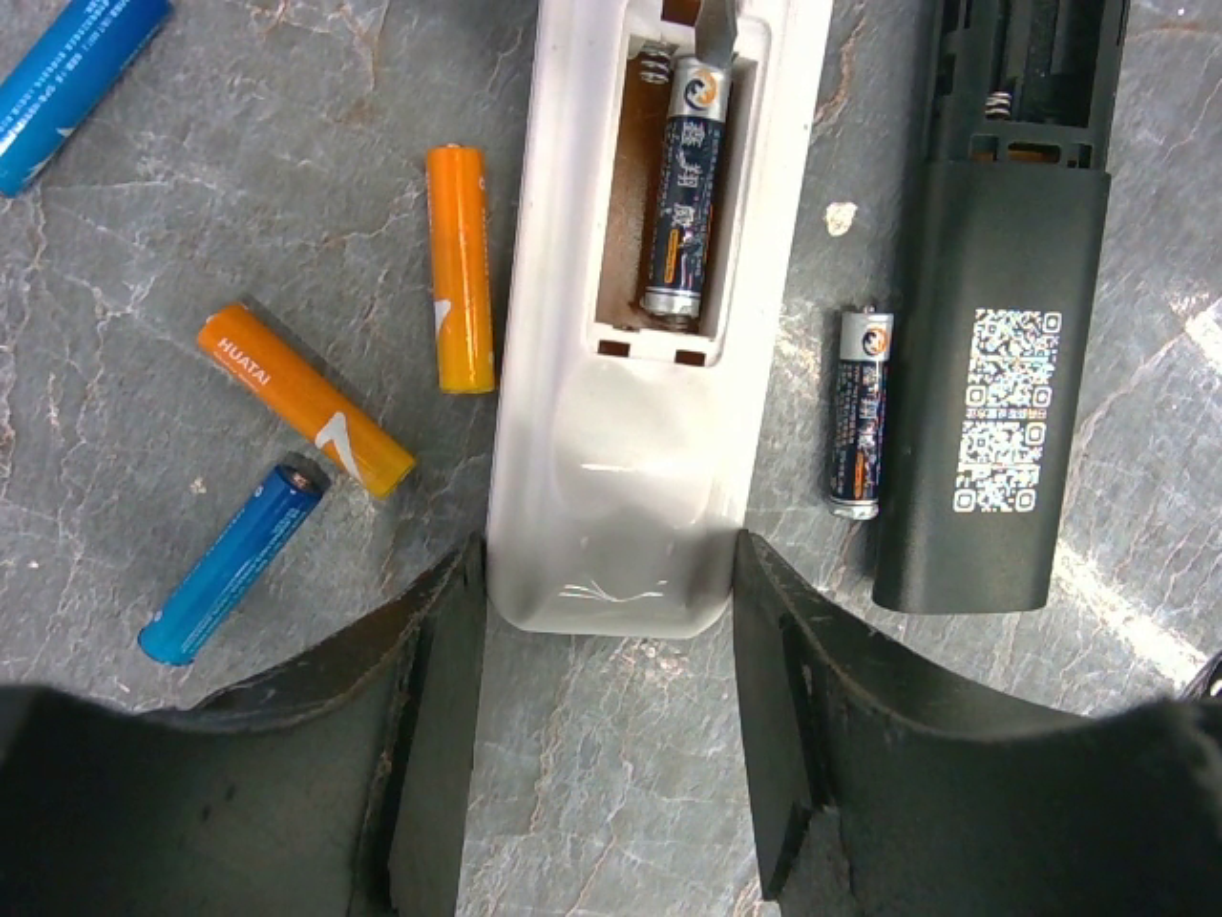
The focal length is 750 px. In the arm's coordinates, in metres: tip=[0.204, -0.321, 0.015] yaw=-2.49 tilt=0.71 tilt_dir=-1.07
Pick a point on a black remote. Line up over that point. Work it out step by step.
Black remote: at (993, 344)
Going straight down, the gripper lands at: (611, 558)
Error right in the picture ≈ 0.074 m
Error up in the picture ≈ 0.042 m
Picture right, in the arm's axes = (cos(yaw), sin(yaw)) = (cos(-2.49), sin(-2.49)) = (-0.795, -0.606)
Picture up, in the arm's axes = (-sin(yaw), cos(yaw)) = (0.606, -0.795)
Move = error right * picture right + error up * picture up = 0.074 * (-0.795, -0.606) + 0.042 * (0.606, -0.795) = (-0.033, -0.078) m
New position = tip + move = (0.204, -0.321) + (-0.033, -0.078) = (0.171, -0.399) m
Distance to move = sqrt((-0.033)^2 + (-0.078)^2) = 0.085 m
Lined up already (within 0.02 m)? 0.085 >= 0.02, so no
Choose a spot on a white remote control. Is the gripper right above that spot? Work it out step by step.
White remote control: at (631, 459)
Going straight down, the gripper lands at: (611, 558)
Error right in the picture ≈ 0.002 m
Error up in the picture ≈ 0.021 m
Picture right, in the arm's axes = (cos(yaw), sin(yaw)) = (cos(-2.49), sin(-2.49)) = (-0.795, -0.606)
Picture up, in the arm's axes = (-sin(yaw), cos(yaw)) = (0.606, -0.795)
Move = error right * picture right + error up * picture up = 0.002 * (-0.795, -0.606) + 0.021 * (0.606, -0.795) = (0.011, -0.018) m
New position = tip + move = (0.204, -0.321) + (0.011, -0.018) = (0.215, -0.339) m
Distance to move = sqrt(0.011^2 + (-0.018)^2) = 0.021 m
Lined up (within 0.02 m)? 0.021 >= 0.02, so no
